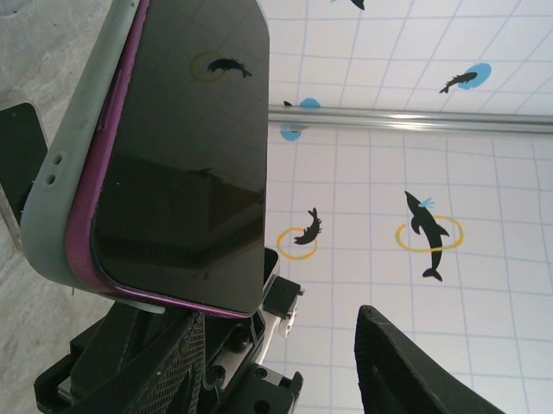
**Okay, the spot at (431, 135) versus the spot at (126, 285): which one's closer to the camera? Reply in plain English.**
Of the two, the spot at (431, 135) and the spot at (126, 285), the one nearest the camera is the spot at (126, 285).

**Okay, the spot at (21, 208) versus the grey-green phone case at (65, 207): which one's closer to the camera? Reply in plain English.**
Of the two, the spot at (21, 208) and the grey-green phone case at (65, 207), the one nearest the camera is the grey-green phone case at (65, 207).

**Okay, the spot at (250, 385) versus the spot at (305, 163): which one's closer to the camera? Reply in plain English.**
Of the two, the spot at (250, 385) and the spot at (305, 163), the one nearest the camera is the spot at (250, 385).

**Okay, the spot at (484, 285) versus the spot at (111, 45): which one's closer to the camera? Reply in plain English.**
Of the two, the spot at (484, 285) and the spot at (111, 45), the one nearest the camera is the spot at (111, 45).

